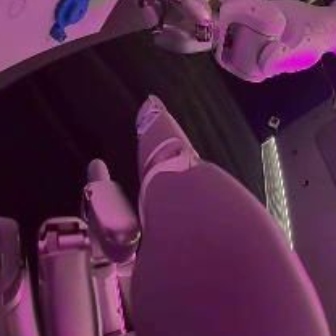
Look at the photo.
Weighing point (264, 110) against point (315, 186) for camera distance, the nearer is point (315, 186).
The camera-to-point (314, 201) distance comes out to 1.65 meters.
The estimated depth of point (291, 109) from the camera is 2.75 meters.
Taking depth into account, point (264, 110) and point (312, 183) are 1.33 meters apart.
